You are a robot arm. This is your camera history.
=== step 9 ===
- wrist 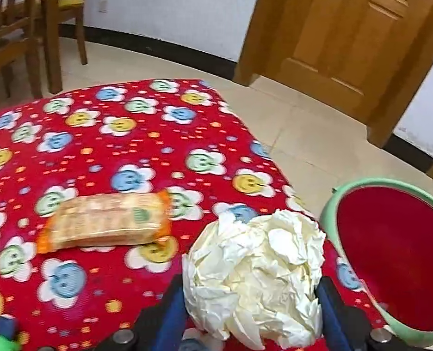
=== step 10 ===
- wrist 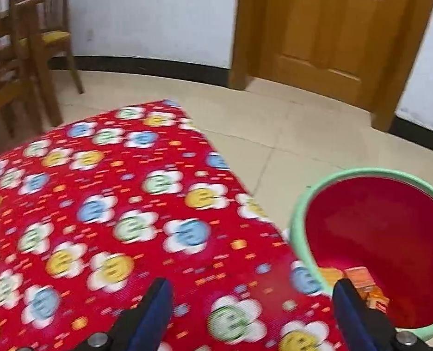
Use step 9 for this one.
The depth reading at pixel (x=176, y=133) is 30.5 centimetres.
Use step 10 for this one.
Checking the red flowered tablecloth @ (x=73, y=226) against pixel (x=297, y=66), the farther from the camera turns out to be pixel (x=297, y=66).
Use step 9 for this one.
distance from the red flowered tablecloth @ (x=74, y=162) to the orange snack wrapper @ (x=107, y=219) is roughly 9.9 centimetres
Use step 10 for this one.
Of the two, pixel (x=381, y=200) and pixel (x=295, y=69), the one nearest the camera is pixel (x=381, y=200).
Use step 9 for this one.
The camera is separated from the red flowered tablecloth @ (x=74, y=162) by 25.3 centimetres.
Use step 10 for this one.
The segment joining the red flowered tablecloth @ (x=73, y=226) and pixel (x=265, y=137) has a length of 117.4 centimetres.
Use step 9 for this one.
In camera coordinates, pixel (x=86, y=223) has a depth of 18.5 centimetres.
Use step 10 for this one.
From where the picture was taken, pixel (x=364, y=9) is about 124.2 centimetres away.
